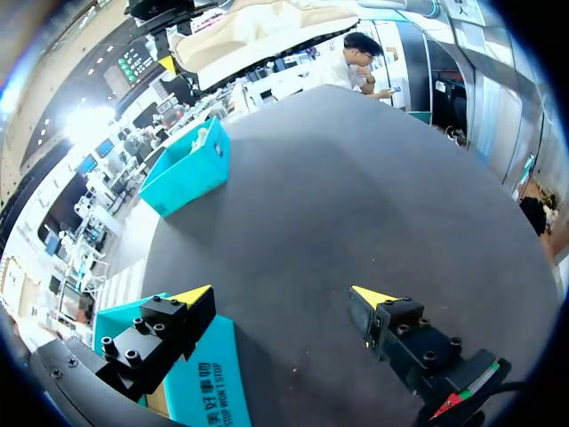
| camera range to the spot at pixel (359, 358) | 17.8 cm. |
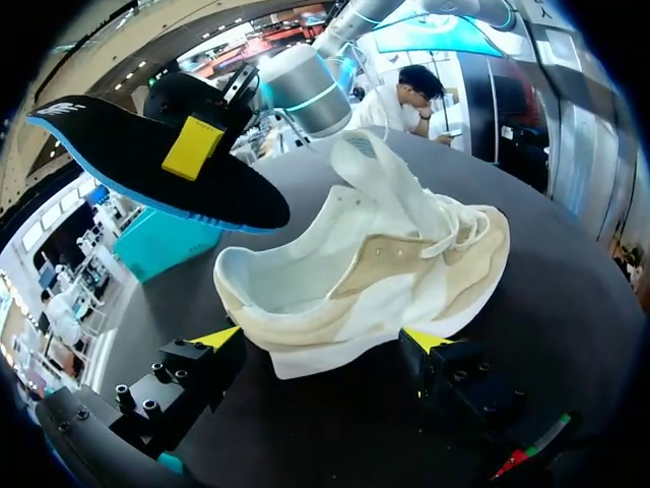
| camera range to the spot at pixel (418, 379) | 7.5 cm. |
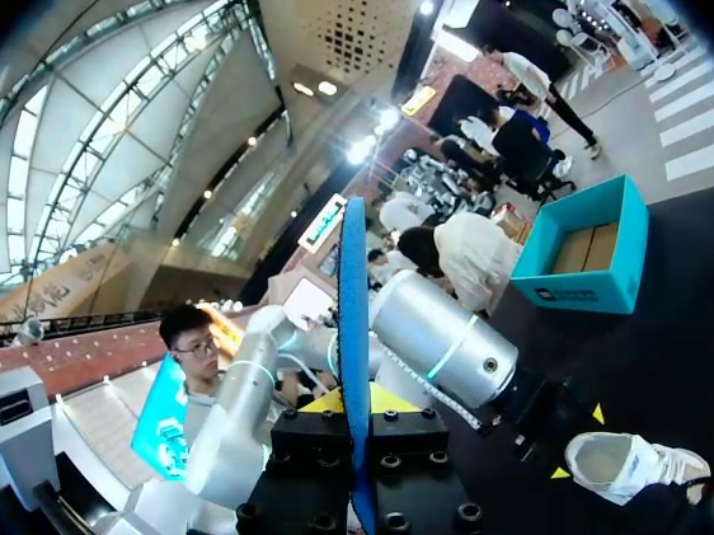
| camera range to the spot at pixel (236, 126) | 491.6 cm. |
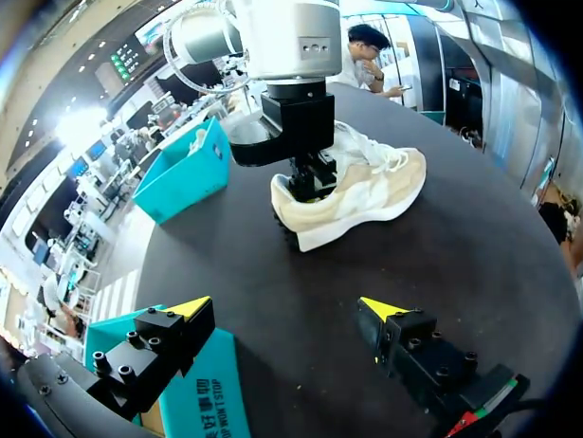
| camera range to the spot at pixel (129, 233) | 259.8 cm. |
